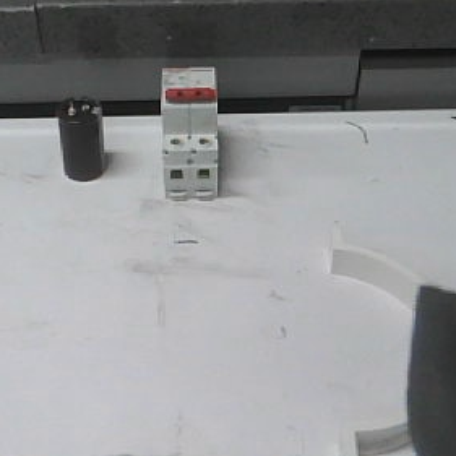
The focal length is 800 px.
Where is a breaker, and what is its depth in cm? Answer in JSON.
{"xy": [187, 99], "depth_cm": 49.2}
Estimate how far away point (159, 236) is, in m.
0.50
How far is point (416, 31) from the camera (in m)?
0.54
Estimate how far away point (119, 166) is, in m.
0.56
